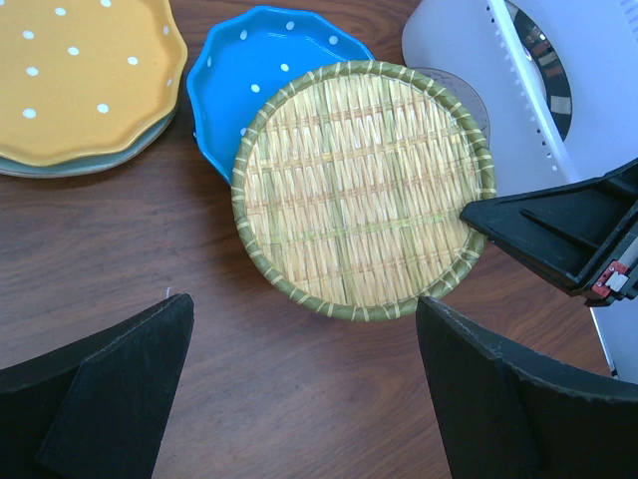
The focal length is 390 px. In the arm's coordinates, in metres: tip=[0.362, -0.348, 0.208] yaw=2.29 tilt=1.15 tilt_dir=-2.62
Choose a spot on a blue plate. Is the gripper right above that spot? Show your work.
Blue plate: at (255, 52)
Where the gripper would land: (216, 328)
Gap right in the picture ~ 0.004 m
Gap up in the picture ~ 0.222 m
Picture right, in the arm's axes = (cos(yaw), sin(yaw)) = (cos(2.29), sin(2.29)) = (-0.659, 0.752)
Picture up, in the arm's axes = (-sin(yaw), cos(yaw)) = (-0.752, -0.659)
Move = gap right * picture right + gap up * picture up = 0.004 * (-0.659, 0.752) + 0.222 * (-0.752, -0.659) = (-0.170, -0.143) m
New position = tip + move = (0.362, -0.348) + (-0.170, -0.143) = (0.192, -0.491) m
Length of the move = sqrt((-0.170)**2 + (-0.143)**2) = 0.222 m
Lined up (within 0.02 m)? 0.222 >= 0.02, so no
